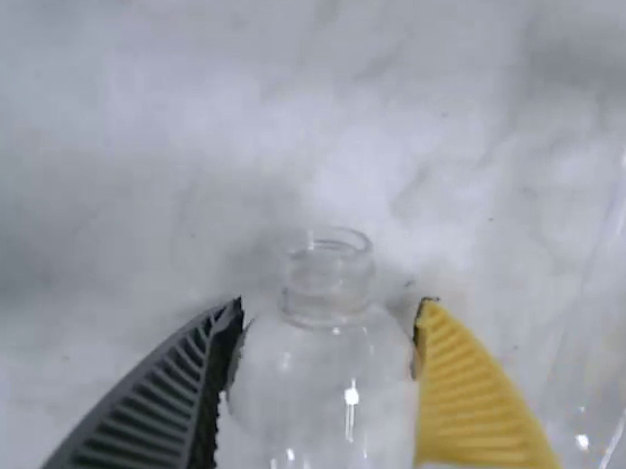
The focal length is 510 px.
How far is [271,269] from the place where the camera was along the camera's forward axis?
0.134 m

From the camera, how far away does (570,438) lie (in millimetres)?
156

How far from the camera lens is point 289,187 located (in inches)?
5.02

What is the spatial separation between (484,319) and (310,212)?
0.189 feet

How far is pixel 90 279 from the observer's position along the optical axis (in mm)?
133

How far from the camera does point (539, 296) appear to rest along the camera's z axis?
141mm

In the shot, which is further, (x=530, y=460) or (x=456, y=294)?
(x=456, y=294)

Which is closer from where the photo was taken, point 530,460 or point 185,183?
point 530,460

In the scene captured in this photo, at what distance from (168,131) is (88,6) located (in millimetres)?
31

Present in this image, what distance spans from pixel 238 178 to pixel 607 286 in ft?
0.337

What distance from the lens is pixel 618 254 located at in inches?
5.37

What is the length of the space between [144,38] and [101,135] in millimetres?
25

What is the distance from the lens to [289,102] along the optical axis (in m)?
0.120

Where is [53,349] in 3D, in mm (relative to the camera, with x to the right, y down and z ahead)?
(-72, 32, 139)

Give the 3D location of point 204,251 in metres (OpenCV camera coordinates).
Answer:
(-0.029, 0.004, 0.132)

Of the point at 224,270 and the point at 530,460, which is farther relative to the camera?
the point at 224,270

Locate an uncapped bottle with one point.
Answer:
(323, 412)

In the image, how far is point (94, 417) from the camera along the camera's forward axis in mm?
88
